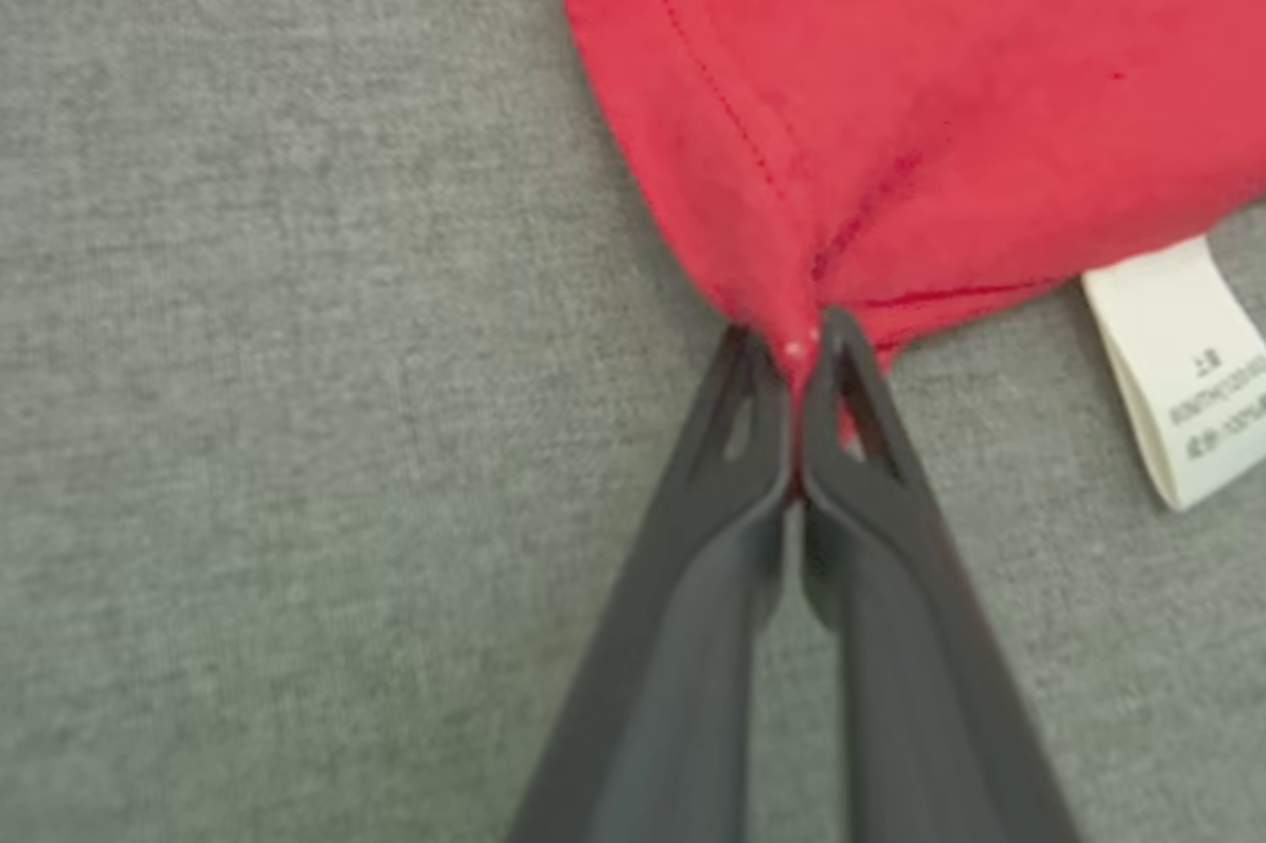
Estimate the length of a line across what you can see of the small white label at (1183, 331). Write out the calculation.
True span: about 3.2 cm
Endpoints: (1156, 251), (1233, 478)
Span in the image = sqrt((1233 - 1156)^2 + (478 - 251)^2) = 240 px
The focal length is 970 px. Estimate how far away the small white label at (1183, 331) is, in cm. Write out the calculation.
Depth = focal length * true span / span in the image = 970 * 3.2 / 240 = 12.9 cm
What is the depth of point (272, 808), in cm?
8.6
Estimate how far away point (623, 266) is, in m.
0.113
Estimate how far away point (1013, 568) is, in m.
0.114
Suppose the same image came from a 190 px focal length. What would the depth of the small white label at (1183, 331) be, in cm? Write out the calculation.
Depth = focal length * true span / span in the image = 190 * 3.2 / 240 = 2.5 cm
